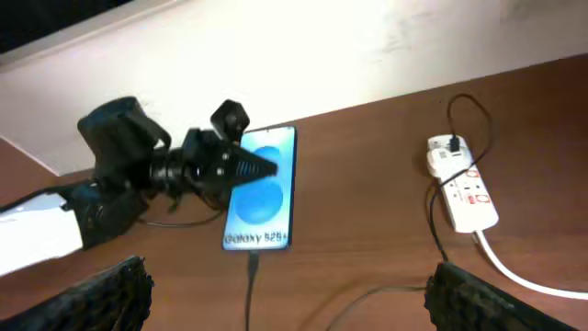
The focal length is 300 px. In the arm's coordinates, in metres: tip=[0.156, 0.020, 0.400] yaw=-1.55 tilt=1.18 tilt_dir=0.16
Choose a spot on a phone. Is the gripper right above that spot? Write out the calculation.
Phone: pixel (258, 228)
Spot straight below the gripper: below the image
Gap right in the image ≈ -0.091 m
Gap up in the image ≈ 0.120 m
Image right, in the arm's axes = (cos(yaw), sin(yaw)) = (cos(-1.55), sin(-1.55)) = (0.021, -1.000)
Image up, in the arm's axes = (-sin(yaw), cos(yaw)) = (1.000, 0.021)
Move = gap right · image right + gap up · image up = -0.091 · (0.021, -1.000) + 0.120 · (1.000, 0.021) = (0.118, 0.094) m
New position = tip + move = (0.156, 0.020) + (0.118, 0.094) = (0.274, 0.114) m
Distance to move = √(0.118² + 0.094²) = 0.151 m
Lined up (within 0.02 m)? 0.151 ≥ 0.02, so no
